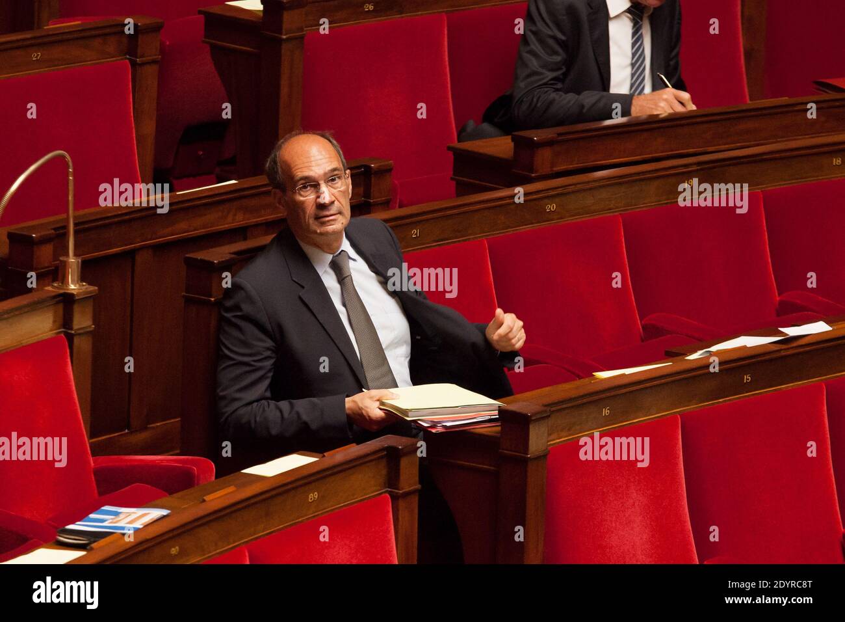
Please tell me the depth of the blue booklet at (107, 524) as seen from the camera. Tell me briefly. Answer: 4.44m or so.
